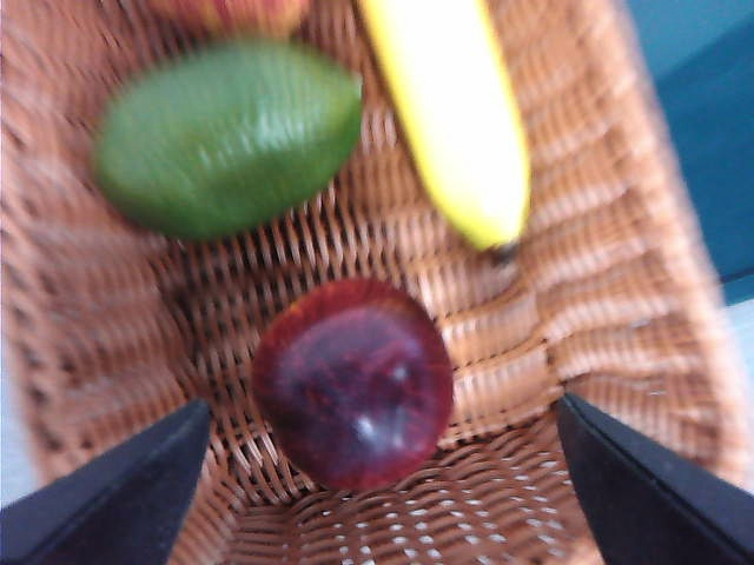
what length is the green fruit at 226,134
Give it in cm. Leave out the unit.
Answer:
8.8
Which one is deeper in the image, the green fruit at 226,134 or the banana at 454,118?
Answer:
banana
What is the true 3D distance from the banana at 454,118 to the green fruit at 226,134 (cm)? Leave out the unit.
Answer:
7.4
